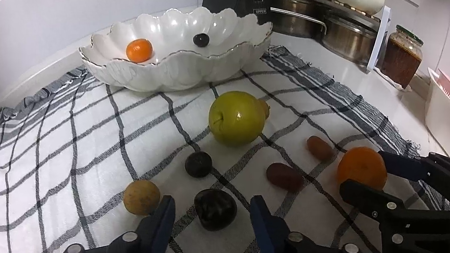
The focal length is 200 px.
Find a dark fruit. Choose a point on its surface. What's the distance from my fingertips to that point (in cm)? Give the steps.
Where the fingertips would meet: pixel (211, 201), depth ≈ 13.1 cm
Dark fruit: pixel (214, 209), depth ≈ 12.0 cm
Forward = object depth - fingertip depth = 12.0 - 13.1 = -1.1 cm
Right of the fingertips ≈ 0.2 cm
Down from the fingertips ≈ 0.3 cm
Total distance = √(forward² + right² + down²) = √((-1.1)² + 0.2² + 0.3²) = 1.2 cm
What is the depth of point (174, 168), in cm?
16.2
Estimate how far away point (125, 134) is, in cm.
18.9
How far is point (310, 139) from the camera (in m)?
0.17
